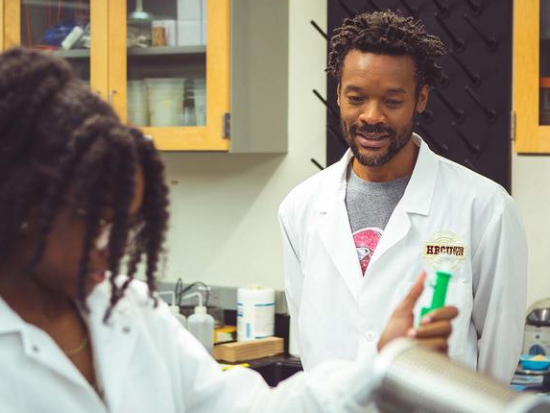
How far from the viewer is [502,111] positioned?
9.78ft

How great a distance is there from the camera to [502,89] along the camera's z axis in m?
2.98

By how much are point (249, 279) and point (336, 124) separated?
0.62 metres

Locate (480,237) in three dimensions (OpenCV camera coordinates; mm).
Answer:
(454, 69, 2322)

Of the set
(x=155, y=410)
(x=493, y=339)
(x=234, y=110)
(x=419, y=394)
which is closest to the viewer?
(x=419, y=394)

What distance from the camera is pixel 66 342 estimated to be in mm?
1418

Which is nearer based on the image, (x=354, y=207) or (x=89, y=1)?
(x=354, y=207)

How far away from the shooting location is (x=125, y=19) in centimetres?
321

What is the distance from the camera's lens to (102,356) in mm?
1419

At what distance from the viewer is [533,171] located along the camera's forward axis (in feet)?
9.93

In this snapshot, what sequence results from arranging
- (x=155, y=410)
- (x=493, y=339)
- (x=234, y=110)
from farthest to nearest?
(x=234, y=110) → (x=493, y=339) → (x=155, y=410)

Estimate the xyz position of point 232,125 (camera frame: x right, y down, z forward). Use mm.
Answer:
(-125, -241, 3092)

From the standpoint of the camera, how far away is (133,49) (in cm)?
322

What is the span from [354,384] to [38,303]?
43 cm

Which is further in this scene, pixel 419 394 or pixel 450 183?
pixel 450 183

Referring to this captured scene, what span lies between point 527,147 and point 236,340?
1.10 metres

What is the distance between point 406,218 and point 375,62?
1.16ft

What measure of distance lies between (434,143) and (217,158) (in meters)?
0.80

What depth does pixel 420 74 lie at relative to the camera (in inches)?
94.1

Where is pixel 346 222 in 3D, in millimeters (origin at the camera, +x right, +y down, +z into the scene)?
(164, 37, 2417)

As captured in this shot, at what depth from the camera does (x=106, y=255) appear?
132 cm

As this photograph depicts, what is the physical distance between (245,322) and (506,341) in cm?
107

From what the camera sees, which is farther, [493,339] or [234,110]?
[234,110]
